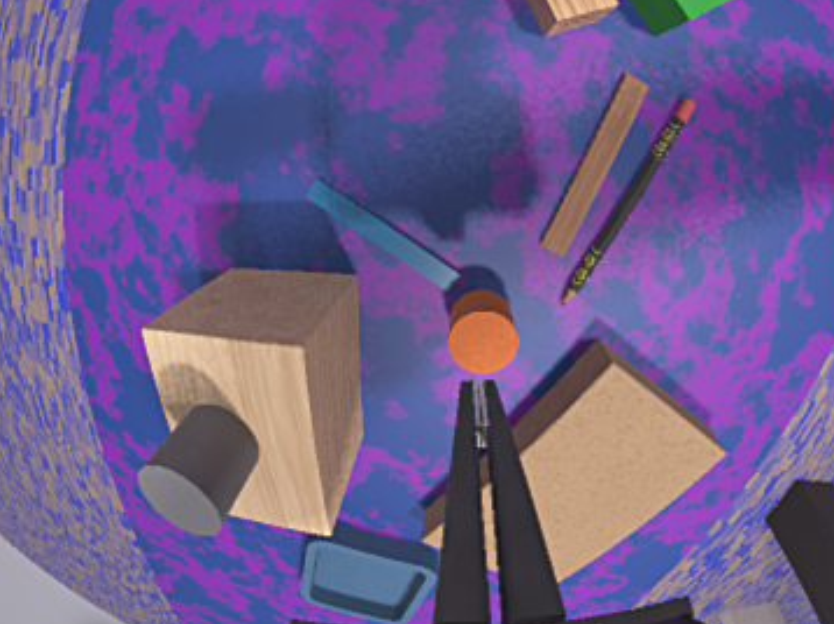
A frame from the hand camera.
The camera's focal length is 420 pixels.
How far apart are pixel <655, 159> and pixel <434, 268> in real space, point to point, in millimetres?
about 117 mm

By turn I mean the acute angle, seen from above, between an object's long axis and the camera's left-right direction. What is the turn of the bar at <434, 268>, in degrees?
about 34°

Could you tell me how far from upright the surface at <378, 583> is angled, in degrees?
about 90°

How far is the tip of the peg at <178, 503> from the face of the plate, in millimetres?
about 38 mm

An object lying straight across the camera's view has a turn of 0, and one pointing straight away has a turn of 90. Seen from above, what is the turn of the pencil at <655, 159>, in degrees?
about 63°

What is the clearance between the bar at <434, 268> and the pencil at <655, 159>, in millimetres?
about 52 mm

